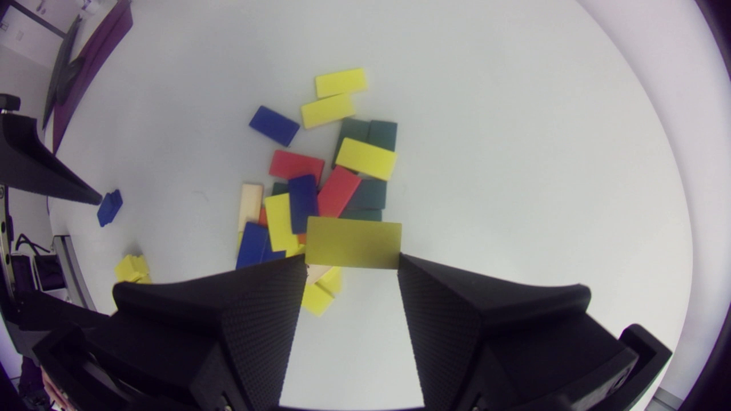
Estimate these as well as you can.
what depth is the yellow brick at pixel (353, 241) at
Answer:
Roughly 13.9 centimetres.
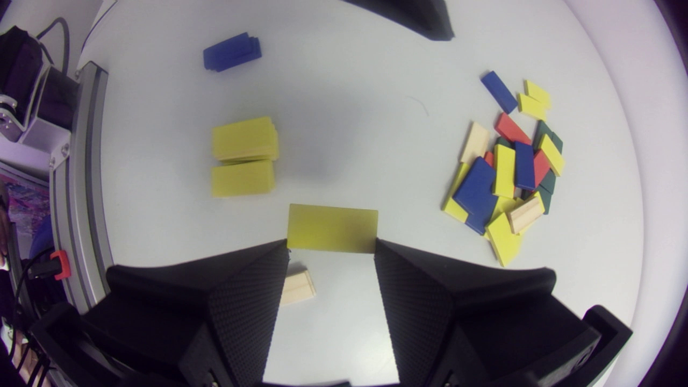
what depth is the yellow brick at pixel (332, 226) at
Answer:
Roughly 14.0 centimetres.
